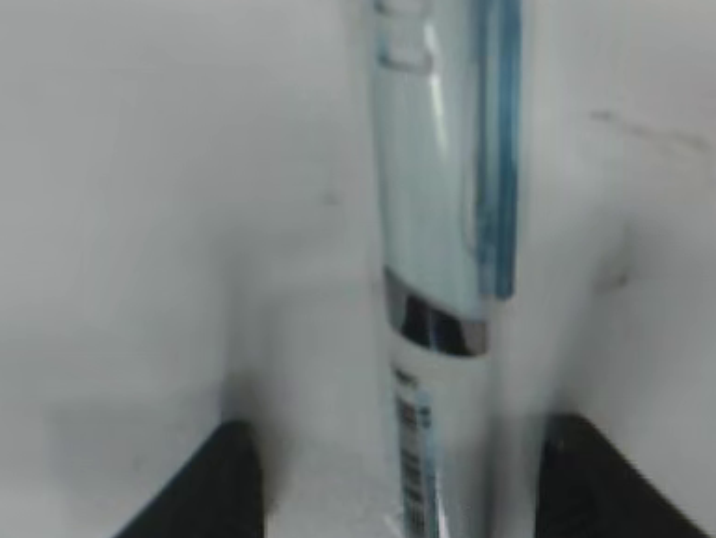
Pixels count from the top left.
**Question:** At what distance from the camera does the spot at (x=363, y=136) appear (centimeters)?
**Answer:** 10.0 cm.

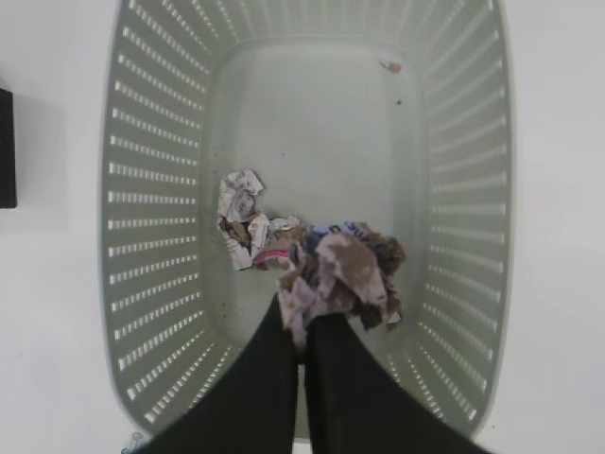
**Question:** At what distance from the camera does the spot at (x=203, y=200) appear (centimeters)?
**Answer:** 26.7 cm.

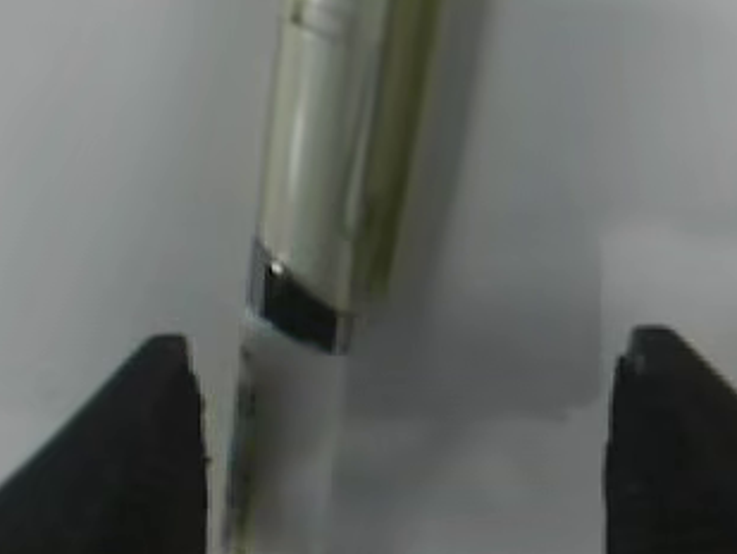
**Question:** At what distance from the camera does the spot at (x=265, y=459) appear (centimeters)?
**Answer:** 12.4 cm.

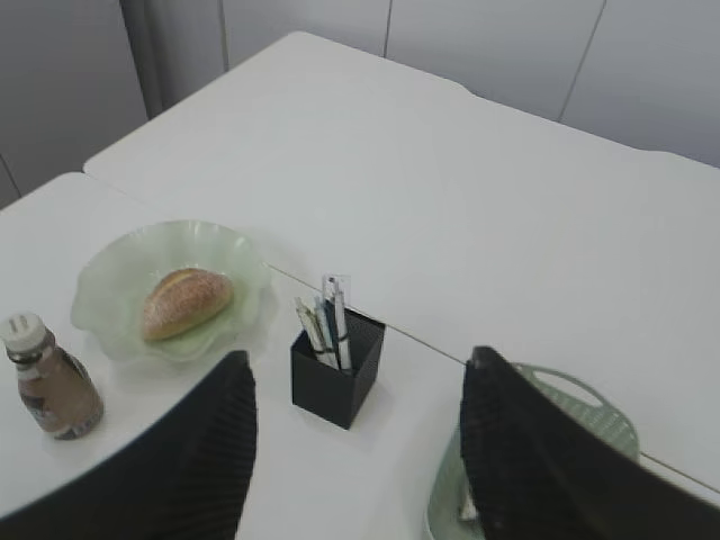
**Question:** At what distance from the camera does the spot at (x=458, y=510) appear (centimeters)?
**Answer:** 52.9 cm.

